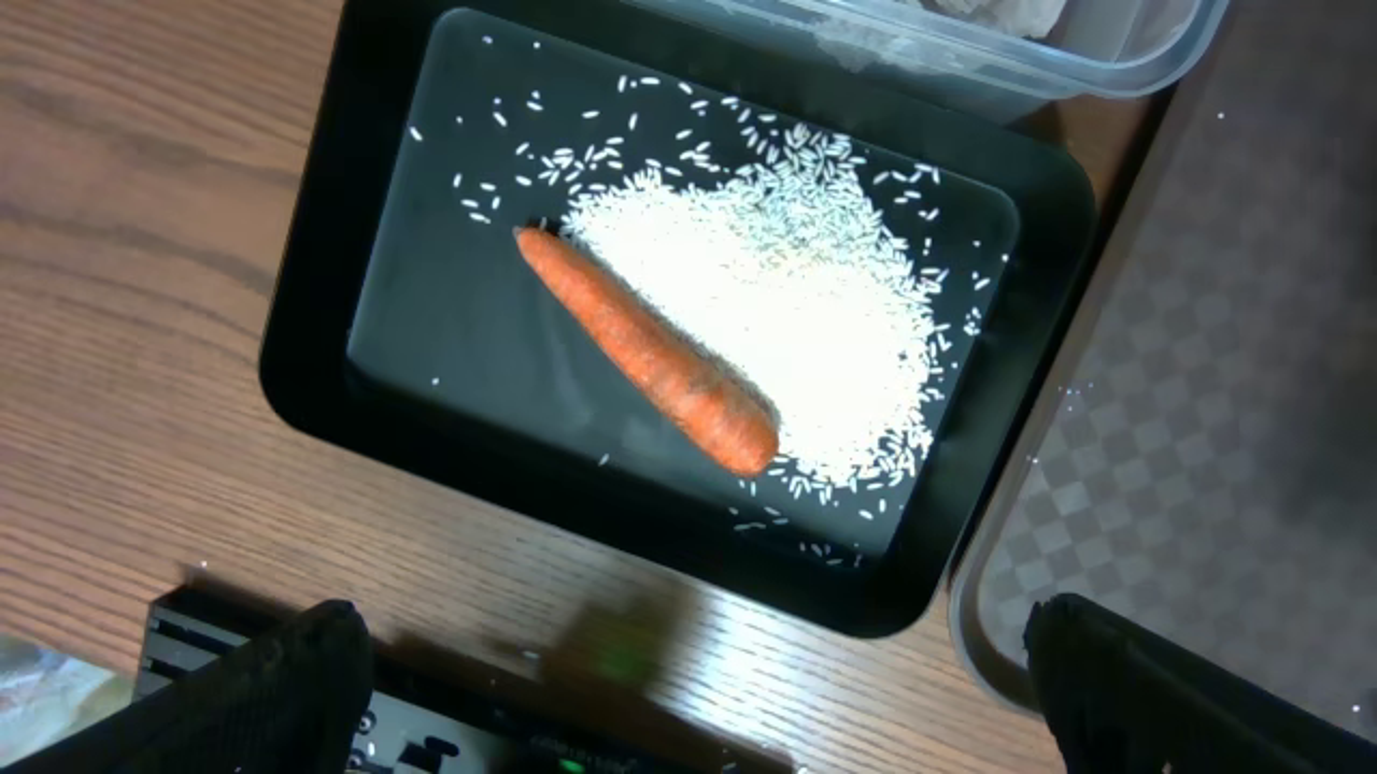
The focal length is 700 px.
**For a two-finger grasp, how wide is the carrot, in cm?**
2.4

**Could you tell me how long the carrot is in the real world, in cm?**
13.5

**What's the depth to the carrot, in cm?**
26.7

